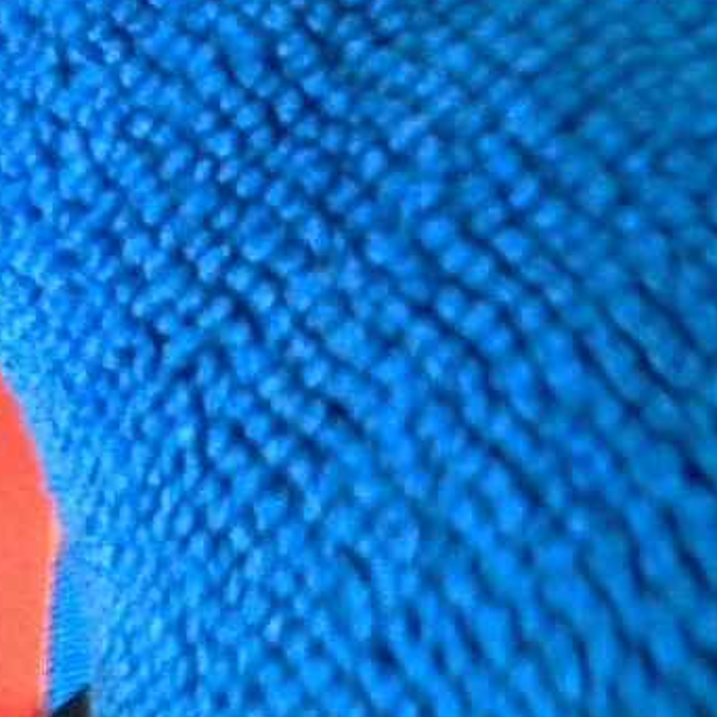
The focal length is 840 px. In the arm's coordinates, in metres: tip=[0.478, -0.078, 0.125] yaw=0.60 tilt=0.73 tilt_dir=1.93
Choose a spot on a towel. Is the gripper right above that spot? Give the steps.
Towel: pixel (531, 328)
Where the gripper would land: (470, 503)
Offset right in the image ≈ -0.008 m (measured parallel to the ground, though from here the point appears right of the landing spot)
Offset up in the image ≈ 0.014 m
Image right, in the arm's axes = (cos(yaw), sin(yaw)) = (cos(0.60), sin(0.60)) = (0.825, 0.565)
Image up, in the arm's axes = (-sin(yaw), cos(yaw)) = (-0.565, 0.825)
Move = offset right × image right + offset up × image up = -0.008 × (0.825, 0.565) + 0.014 × (-0.565, 0.825) = (-0.015, 0.007) m
Goal = tip + move = (0.478, -0.078) + (-0.015, 0.007) = (0.463, -0.071) m
Distance to move = √((-0.015)² + 0.007²) = 0.017 m
Lined up (within 0.02 m)? 0.017 < 0.02, so yes
